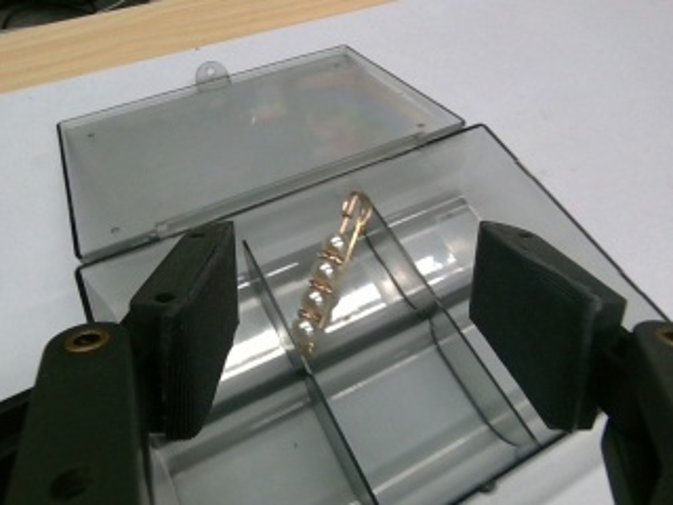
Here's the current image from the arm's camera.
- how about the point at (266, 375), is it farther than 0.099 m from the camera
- Yes.
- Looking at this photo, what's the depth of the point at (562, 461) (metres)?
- About 0.177 m.
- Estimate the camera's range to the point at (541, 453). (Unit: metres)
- The depth is 0.177 m.
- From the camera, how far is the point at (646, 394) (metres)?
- I'd estimate 0.064 m.
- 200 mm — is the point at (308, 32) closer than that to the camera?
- No.
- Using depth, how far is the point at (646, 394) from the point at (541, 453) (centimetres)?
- About 13.1 cm.
